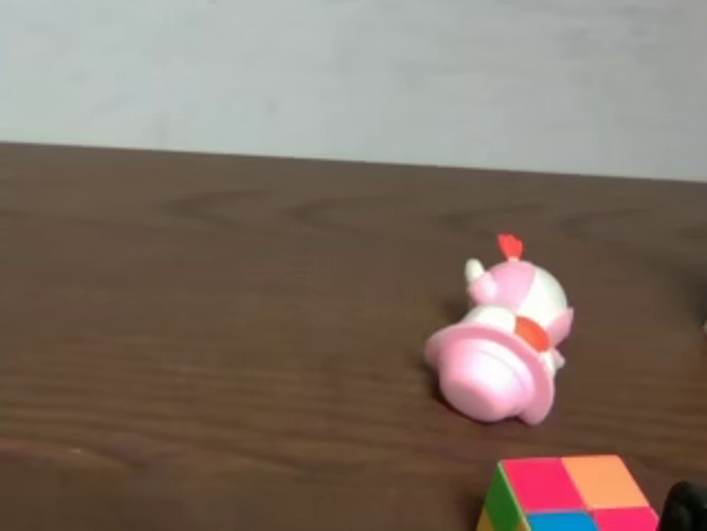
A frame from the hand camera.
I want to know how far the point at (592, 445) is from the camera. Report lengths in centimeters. 36.4 centimetres
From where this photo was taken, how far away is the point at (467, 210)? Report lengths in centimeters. 56.9 centimetres
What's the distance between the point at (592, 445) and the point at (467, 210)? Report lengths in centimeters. 24.5 centimetres
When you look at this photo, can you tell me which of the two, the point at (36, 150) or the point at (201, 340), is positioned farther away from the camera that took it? the point at (36, 150)
